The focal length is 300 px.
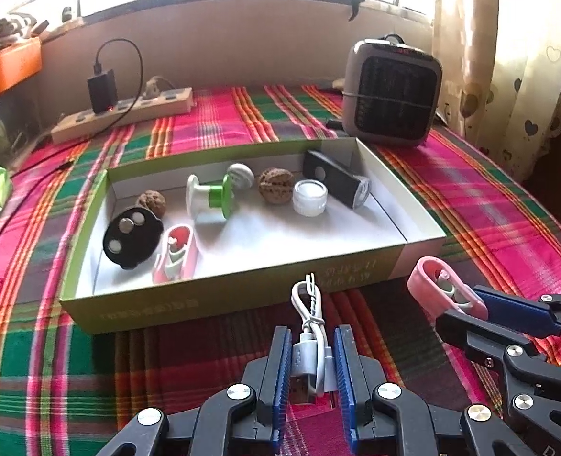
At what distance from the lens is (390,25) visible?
0.52 m

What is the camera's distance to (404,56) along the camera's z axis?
0.895 feet

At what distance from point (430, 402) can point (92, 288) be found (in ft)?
0.72

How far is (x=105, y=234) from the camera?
0.596 feet

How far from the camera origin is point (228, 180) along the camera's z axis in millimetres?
216

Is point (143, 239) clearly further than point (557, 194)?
No

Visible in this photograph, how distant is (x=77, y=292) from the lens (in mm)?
144

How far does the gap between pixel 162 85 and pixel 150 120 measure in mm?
113

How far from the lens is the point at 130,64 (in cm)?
47.0

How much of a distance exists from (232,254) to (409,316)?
0.409 ft

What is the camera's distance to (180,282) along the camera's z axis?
0.449 ft

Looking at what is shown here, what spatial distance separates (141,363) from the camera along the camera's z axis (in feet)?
0.46

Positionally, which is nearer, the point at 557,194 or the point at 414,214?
the point at 414,214

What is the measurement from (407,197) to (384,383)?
0.535 ft

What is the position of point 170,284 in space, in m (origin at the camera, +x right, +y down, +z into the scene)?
(-0.055, 0.027, 0.136)

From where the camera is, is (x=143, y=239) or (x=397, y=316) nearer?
(x=397, y=316)

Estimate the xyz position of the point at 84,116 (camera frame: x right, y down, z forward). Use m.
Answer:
(-0.336, -0.198, 0.395)
